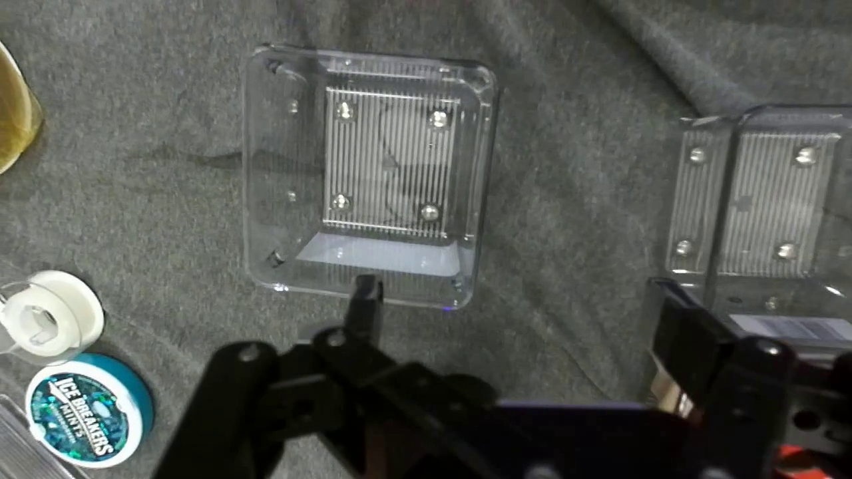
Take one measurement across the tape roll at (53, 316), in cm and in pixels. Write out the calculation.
Physical span ≈ 5.8 cm
Edge pixels: (52, 270), (52, 362)
Span in pixels = 362 − 270 = 92 px
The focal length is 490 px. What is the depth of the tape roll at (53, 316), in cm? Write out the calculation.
Distance = focal length × physical span ÷ span in pixels = 490 × 5.8 ÷ 92 = 30.9 cm
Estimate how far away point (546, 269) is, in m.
0.282
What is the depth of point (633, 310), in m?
0.283
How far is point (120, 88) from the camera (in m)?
0.280
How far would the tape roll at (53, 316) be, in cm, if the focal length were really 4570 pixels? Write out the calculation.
Distance = focal length × physical span ÷ span in pixels = 4570 × 5.8 ÷ 92 = 288.1 cm
